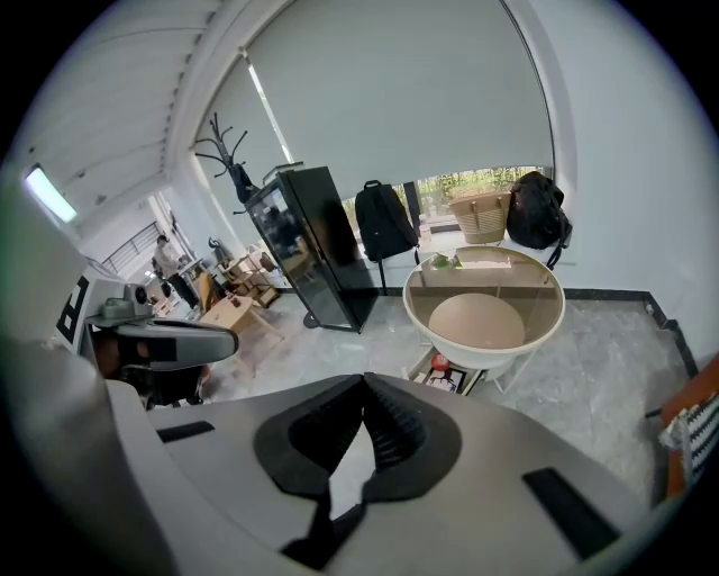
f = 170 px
Pixel <422, 212> and pixel <498, 174>: which is further from the camera? -> pixel <422, 212>
Pixel <351, 191> and pixel <210, 264>: which is further from the camera? -> pixel <210, 264>
Pixel <397, 162> and pixel <252, 314>: which is further from the camera? -> pixel <252, 314>
depth from camera for pixel <317, 338>
I need it in metres. Digits only. -> 1.38
